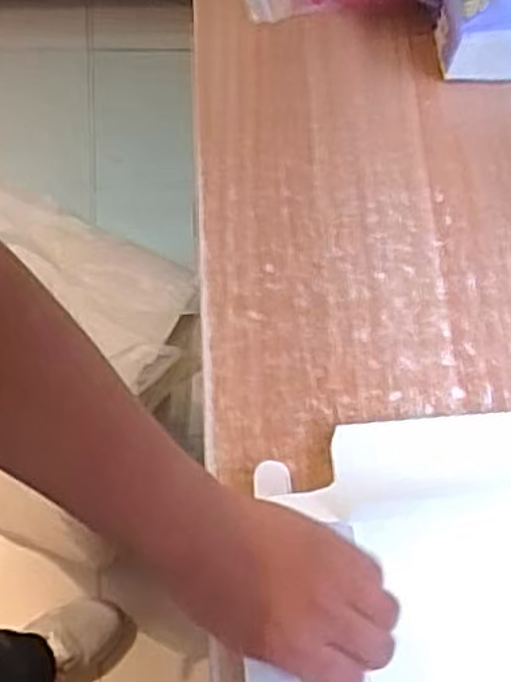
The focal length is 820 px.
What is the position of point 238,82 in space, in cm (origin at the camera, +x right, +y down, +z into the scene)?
(-1.2, -19.2, 61.3)

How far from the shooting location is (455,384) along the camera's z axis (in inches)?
20.75

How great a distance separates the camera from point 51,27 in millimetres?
1574

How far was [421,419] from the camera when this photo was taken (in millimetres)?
509

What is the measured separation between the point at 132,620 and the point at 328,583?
2.933ft

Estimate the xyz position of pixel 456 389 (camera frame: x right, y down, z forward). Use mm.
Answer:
(130, 31, 525)

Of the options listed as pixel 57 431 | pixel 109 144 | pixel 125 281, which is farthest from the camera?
pixel 109 144

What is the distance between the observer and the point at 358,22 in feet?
2.055

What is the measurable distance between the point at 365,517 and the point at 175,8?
134.7cm

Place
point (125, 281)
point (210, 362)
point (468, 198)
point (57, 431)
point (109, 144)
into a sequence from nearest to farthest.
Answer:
point (57, 431), point (210, 362), point (468, 198), point (125, 281), point (109, 144)

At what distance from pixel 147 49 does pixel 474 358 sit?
1254 millimetres

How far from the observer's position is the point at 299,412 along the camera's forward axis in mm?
515

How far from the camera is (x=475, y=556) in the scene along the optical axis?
45.8 centimetres

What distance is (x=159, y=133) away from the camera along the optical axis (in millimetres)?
1498

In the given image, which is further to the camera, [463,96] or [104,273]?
[104,273]

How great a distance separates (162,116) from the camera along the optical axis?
60.41 inches

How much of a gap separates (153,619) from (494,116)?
0.900 m

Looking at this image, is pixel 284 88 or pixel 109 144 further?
pixel 109 144

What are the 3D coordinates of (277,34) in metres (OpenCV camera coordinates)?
(0.017, -0.233, 0.625)

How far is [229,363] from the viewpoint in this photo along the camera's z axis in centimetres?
52.8

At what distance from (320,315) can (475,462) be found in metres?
0.140

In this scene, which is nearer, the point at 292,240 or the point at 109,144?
the point at 292,240

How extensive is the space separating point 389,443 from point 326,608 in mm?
130
